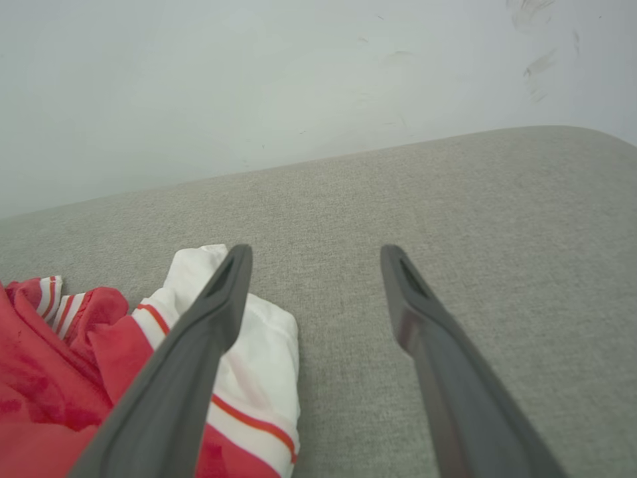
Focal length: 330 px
Input: Quick one: depth of the pale wall at [154, 100]? Report lengths in inches. Return JSON.
Output: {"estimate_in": 19.1}
Input: Could you estimate how far pixel [198, 51] is from the camera? Report lengths in inches. Return JSON.
Output: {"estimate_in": 17.6}
Input: distance from the pale wall at [154, 100] to pixel [428, 368]? Report lengths in inches. Return JSON.
Output: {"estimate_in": 21.8}
Input: Can you tell how far pixel [557, 320] is from the camera? Report lengths in inches. Return JSON.
Output: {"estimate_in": 6.6}
Input: Please report the distance between the lens and pixel [615, 183]. Report lengths in inches. Return JSON.
Output: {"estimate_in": 10.2}
Input: How far does the camera sit from pixel [206, 109]? Report lengths in inches. Return JSON.
Output: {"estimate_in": 19.6}
Input: Distance of pixel [428, 368] from the lens? Report lengths in inches. Return JSON.
Output: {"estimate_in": 2.9}
Input: How much further from the lens than pixel [277, 462] is pixel [614, 185]? Report lengths in inches. Return JSON.
Output: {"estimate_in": 5.4}
